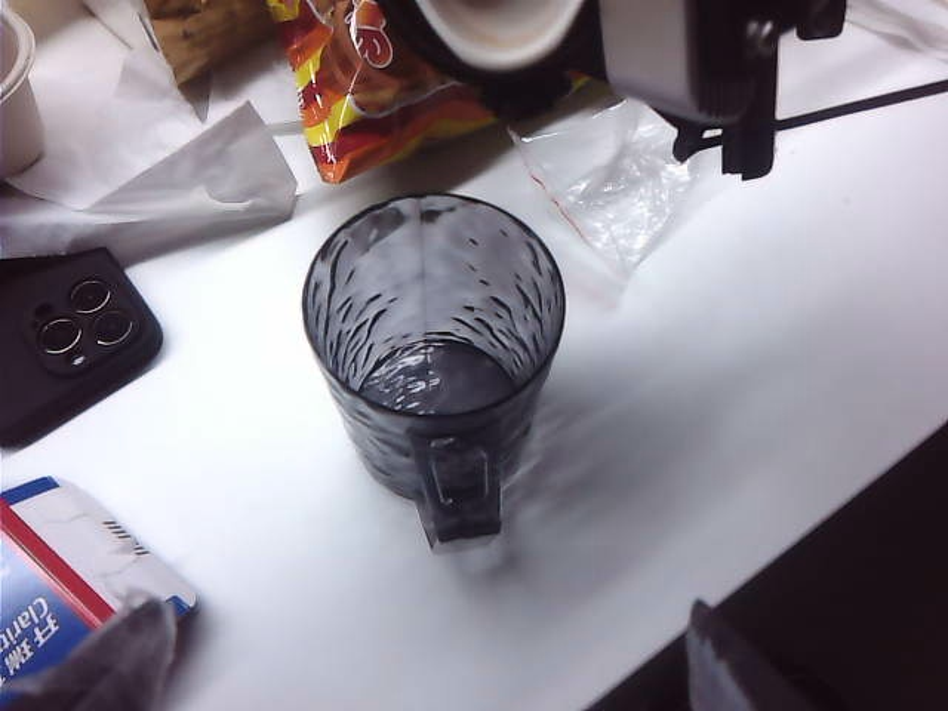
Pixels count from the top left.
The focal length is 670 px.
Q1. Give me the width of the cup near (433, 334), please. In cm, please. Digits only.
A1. 7.0

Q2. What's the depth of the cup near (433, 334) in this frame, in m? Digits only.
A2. 0.280

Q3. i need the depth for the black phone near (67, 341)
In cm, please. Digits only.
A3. 27.5

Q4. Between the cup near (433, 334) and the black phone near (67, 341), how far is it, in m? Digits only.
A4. 0.148

